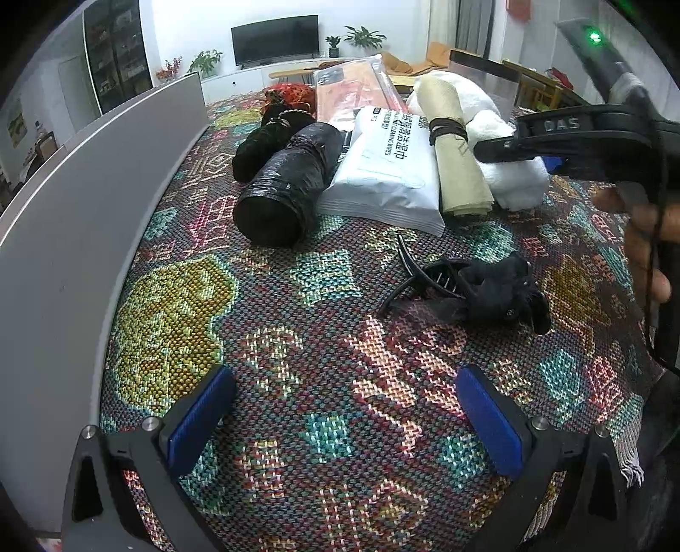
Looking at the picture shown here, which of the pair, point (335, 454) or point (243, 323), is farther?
point (243, 323)

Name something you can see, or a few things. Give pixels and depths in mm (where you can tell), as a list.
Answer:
- black roll (289, 187): 124 mm
- bright woven table cover (298, 339): 116 mm
- white towel (506, 174): 144 mm
- tan cloth (459, 165): 133 mm
- long grey wall panel (85, 212)

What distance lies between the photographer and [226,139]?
252 millimetres

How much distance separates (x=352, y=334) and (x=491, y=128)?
0.178m

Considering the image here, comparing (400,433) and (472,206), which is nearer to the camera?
(400,433)

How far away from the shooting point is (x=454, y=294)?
0.107 metres

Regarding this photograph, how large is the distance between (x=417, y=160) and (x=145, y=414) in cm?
21.0

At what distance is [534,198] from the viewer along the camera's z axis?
15.0 cm

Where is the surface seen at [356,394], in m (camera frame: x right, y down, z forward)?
(0.005, 0.042, 0.101)

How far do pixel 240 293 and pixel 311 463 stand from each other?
0.090 meters

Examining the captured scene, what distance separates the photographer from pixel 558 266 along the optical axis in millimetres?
142

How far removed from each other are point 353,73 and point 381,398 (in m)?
0.325

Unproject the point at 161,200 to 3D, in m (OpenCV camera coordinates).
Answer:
(-0.168, -0.085, 0.187)

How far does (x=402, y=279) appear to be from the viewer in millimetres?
135

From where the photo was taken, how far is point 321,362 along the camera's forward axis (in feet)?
0.360

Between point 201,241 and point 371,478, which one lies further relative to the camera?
point 201,241

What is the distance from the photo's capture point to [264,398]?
3.93 inches

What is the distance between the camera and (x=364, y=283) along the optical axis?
0.435ft
